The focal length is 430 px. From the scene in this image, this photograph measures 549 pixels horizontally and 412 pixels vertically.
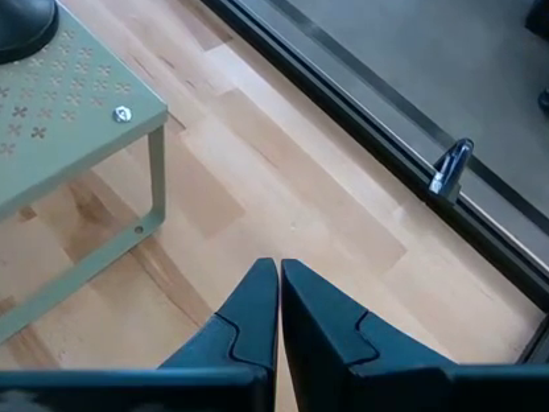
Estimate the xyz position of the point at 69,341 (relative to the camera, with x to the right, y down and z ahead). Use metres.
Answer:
(-0.137, 0.090, 0.277)

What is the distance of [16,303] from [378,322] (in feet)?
0.942

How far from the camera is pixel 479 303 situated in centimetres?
36.7

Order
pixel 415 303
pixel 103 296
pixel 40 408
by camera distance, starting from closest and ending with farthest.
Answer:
pixel 40 408, pixel 103 296, pixel 415 303

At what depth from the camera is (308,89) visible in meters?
0.439

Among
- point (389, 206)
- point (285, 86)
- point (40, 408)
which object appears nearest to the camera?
point (40, 408)

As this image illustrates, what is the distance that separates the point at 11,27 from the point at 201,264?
0.641ft

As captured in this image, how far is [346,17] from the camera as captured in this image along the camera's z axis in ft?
6.542

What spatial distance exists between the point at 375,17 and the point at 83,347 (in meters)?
2.098

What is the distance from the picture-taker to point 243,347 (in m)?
0.063

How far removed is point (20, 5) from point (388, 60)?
6.140 ft

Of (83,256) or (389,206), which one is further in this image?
(389,206)

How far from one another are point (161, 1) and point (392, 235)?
1.145 ft

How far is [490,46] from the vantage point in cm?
209.5

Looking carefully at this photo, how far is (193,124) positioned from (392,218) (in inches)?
7.81

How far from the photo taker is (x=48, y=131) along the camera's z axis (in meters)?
0.197

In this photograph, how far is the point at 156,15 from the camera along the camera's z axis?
1.494ft

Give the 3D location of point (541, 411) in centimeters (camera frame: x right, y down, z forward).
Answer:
(2.2, 1.7, 3.7)

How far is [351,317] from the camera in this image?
2.93 inches

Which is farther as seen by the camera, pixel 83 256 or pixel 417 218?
pixel 417 218

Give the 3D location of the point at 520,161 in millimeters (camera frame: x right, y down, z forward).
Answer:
(946, -170, 1715)

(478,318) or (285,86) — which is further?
(285,86)

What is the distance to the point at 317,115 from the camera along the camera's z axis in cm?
43.3
